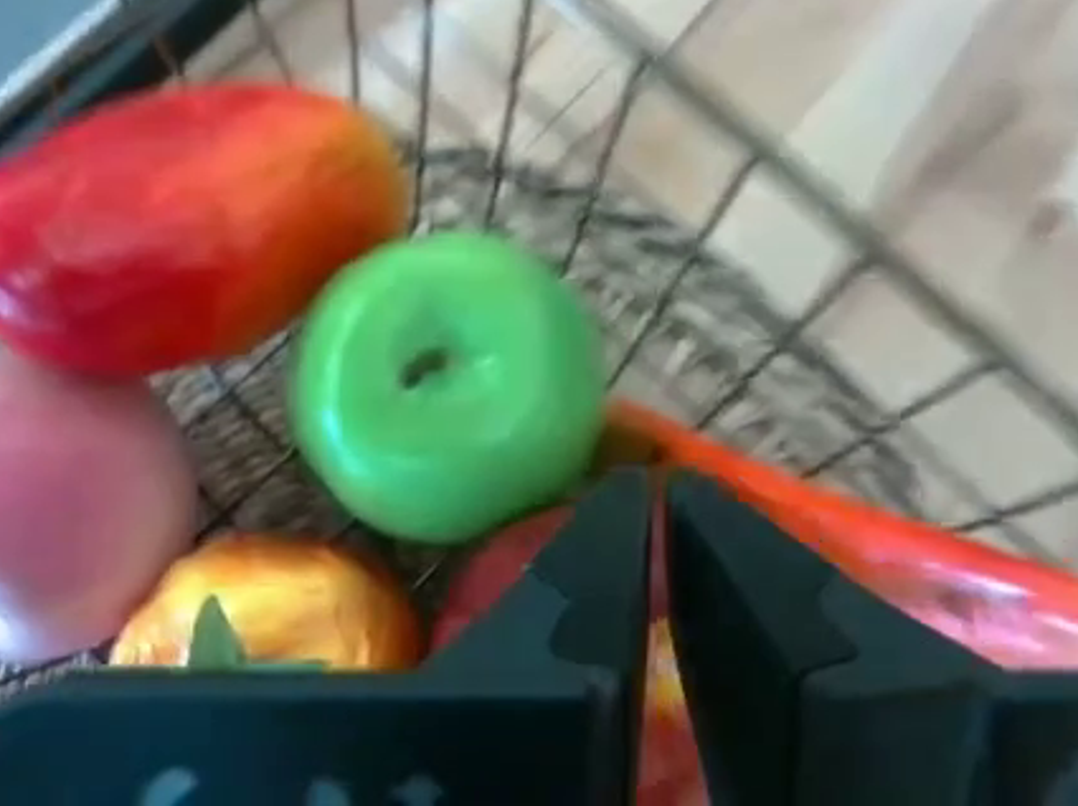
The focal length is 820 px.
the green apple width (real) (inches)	2.9
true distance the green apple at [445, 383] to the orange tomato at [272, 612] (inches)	2.4
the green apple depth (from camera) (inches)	7.2
